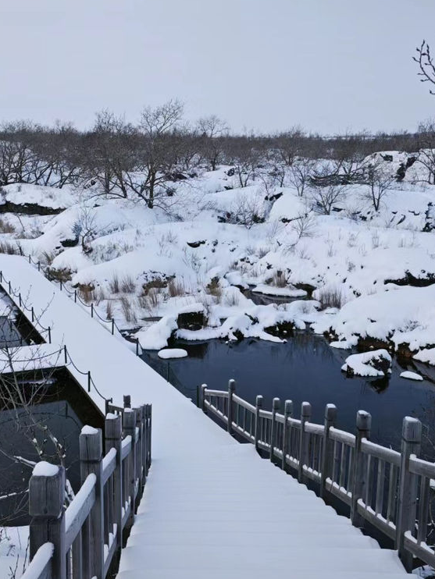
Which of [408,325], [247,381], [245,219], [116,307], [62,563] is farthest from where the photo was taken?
[245,219]

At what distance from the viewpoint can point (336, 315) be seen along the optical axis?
71.6 ft

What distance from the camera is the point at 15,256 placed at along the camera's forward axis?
2950 cm

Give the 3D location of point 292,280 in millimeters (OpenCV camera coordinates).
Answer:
(4165, -505, 27292)

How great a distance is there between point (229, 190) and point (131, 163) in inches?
321

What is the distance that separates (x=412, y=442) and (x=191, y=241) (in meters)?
27.7

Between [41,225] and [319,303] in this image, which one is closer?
[319,303]

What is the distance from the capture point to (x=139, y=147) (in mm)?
40895

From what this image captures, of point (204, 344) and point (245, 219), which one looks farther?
point (245, 219)

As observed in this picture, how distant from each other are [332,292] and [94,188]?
2678 centimetres

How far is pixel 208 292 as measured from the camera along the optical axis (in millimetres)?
26141

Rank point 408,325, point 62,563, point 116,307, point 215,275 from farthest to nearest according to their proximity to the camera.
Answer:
point 215,275
point 116,307
point 408,325
point 62,563

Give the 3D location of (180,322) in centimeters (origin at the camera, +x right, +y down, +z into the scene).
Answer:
(-166, 147, 2192)

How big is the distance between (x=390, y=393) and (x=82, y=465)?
1391cm

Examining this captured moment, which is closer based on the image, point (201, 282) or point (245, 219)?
point (201, 282)

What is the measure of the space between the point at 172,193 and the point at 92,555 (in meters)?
37.4

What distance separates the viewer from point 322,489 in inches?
225

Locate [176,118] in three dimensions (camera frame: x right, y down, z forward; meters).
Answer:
(-3.52, -14.84, 42.93)

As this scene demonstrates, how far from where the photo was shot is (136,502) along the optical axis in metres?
5.37

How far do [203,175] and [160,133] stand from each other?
215 inches

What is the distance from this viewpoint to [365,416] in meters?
4.50

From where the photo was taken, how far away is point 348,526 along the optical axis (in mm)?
4522

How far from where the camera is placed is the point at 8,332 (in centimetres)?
1973
